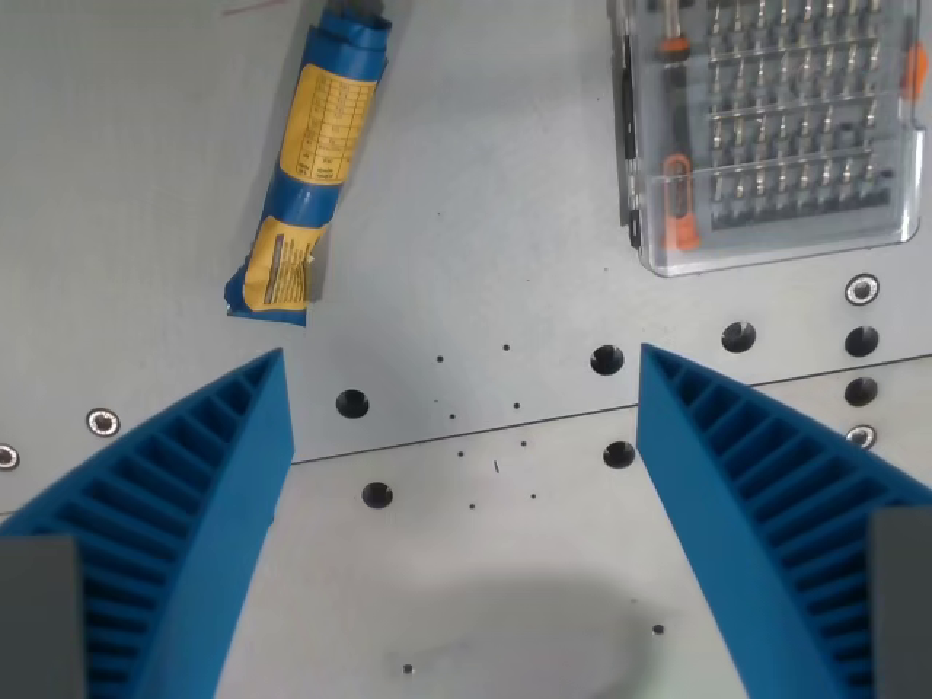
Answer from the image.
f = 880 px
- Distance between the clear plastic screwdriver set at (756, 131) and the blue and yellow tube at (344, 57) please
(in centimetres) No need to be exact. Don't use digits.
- Nineteen centimetres.
